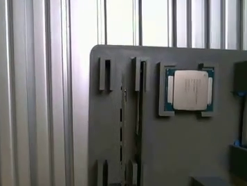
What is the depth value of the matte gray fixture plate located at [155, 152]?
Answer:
302 millimeters
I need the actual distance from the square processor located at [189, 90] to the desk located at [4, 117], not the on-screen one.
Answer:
201 millimeters
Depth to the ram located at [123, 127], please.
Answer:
296 millimeters
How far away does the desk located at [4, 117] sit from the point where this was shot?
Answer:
288 millimeters
